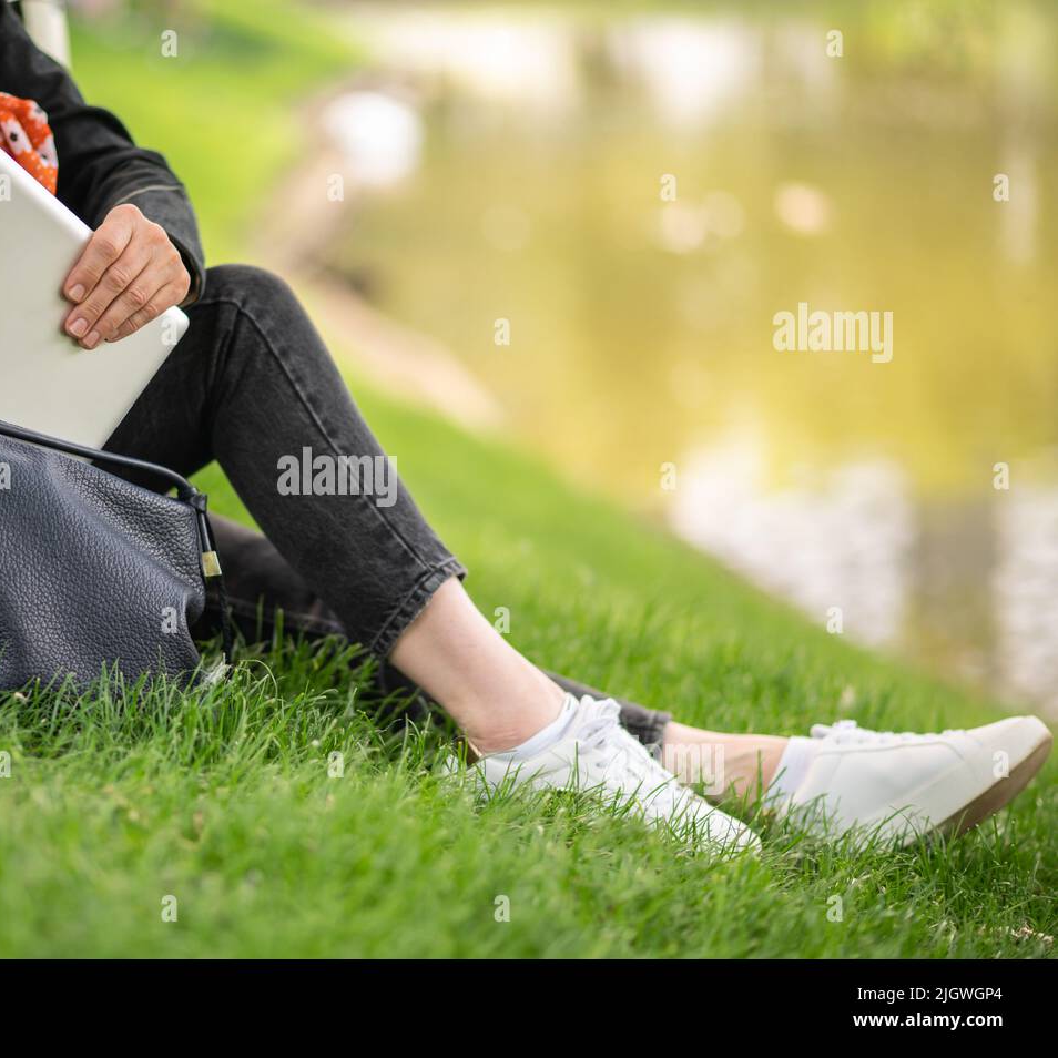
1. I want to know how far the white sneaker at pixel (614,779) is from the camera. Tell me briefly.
It's about 1.54 metres away.
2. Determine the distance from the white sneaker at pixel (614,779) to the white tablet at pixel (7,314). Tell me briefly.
Roughly 0.61 metres.
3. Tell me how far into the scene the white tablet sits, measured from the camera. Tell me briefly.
The camera is 1.43 metres from the white tablet.
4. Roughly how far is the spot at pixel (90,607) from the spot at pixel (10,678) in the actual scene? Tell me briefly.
That's roughly 0.08 metres.
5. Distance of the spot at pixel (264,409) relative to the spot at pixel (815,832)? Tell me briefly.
Best guess: 0.59 metres.
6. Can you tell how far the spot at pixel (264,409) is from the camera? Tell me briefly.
That's 1.55 metres.
